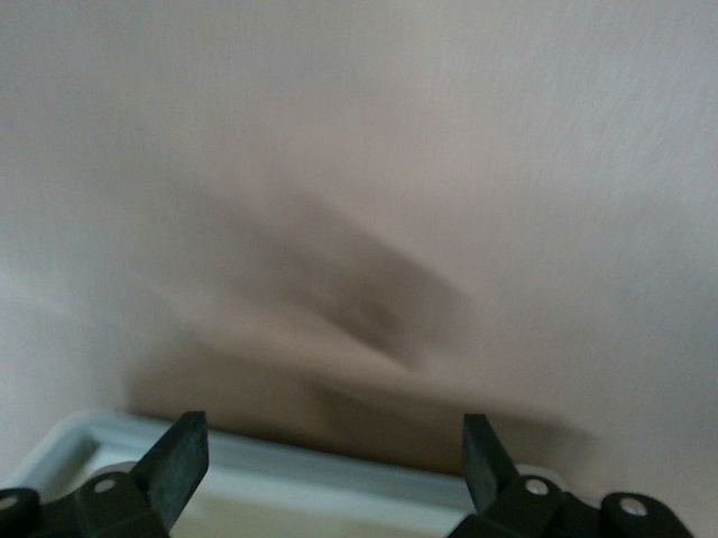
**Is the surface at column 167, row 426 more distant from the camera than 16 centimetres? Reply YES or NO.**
YES

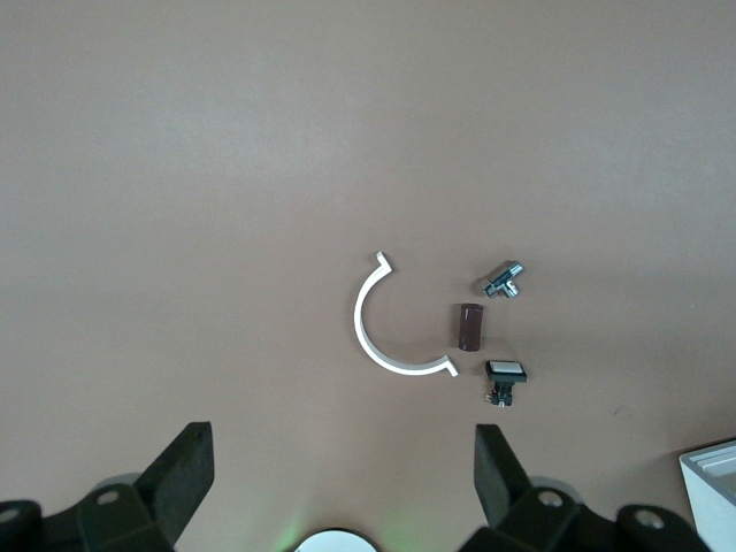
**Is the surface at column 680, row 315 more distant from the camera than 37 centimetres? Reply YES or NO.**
YES

